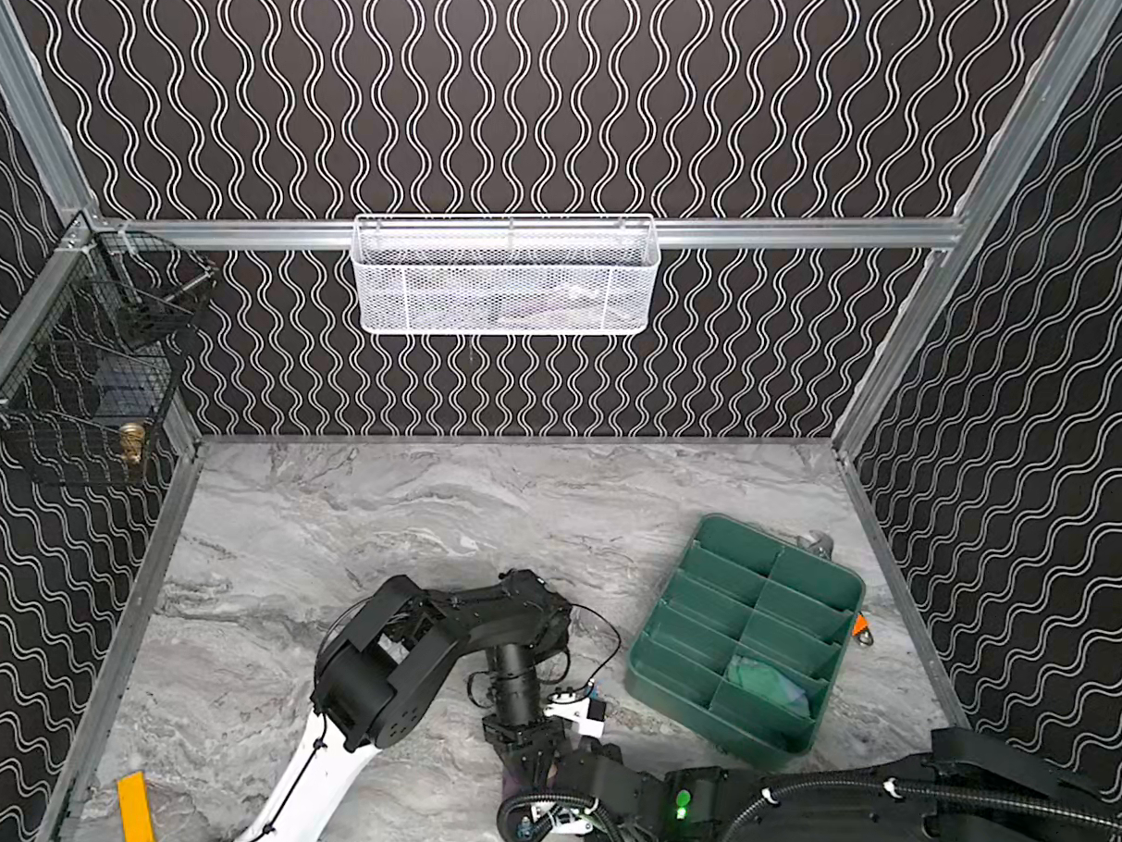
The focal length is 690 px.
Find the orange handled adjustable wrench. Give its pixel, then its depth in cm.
(862, 632), 97.9 cm
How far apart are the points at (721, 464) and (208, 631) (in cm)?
87.4
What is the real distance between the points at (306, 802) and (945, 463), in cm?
96.7
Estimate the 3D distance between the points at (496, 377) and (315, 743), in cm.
73.2
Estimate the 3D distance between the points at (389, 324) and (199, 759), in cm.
61.5
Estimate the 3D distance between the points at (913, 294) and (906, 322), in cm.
4.2
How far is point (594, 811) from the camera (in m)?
0.621
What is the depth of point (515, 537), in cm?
110.2
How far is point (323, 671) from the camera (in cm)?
60.9
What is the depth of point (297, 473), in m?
1.183
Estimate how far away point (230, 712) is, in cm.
91.7
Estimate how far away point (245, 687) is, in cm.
94.7
